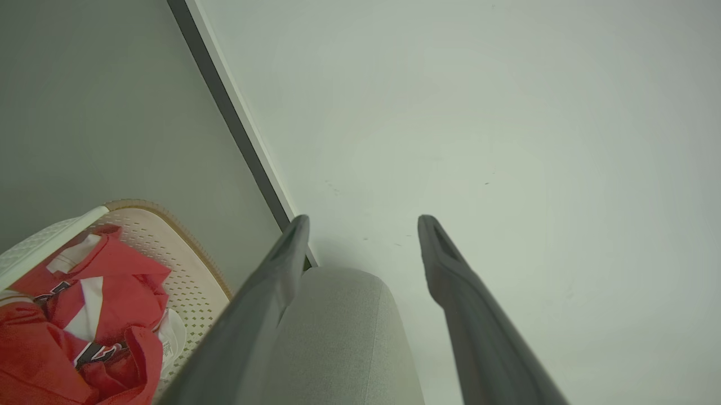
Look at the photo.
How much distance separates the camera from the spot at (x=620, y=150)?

55.5cm

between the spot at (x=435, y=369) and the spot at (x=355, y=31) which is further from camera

the spot at (x=435, y=369)

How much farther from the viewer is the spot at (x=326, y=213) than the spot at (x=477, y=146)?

14.8cm

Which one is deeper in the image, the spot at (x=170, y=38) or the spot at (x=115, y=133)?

the spot at (x=170, y=38)

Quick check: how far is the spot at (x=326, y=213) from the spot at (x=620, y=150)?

68.3cm

